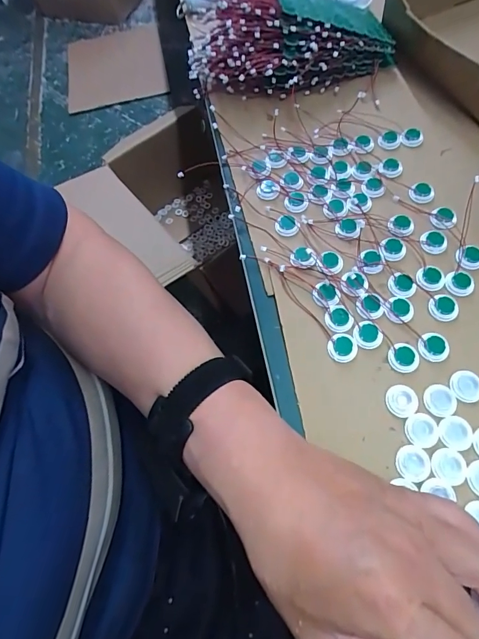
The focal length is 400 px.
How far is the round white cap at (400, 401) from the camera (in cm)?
29.3
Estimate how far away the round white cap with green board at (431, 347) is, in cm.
30.8
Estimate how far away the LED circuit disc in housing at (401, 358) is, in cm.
30.7
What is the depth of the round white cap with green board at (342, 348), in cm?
31.5
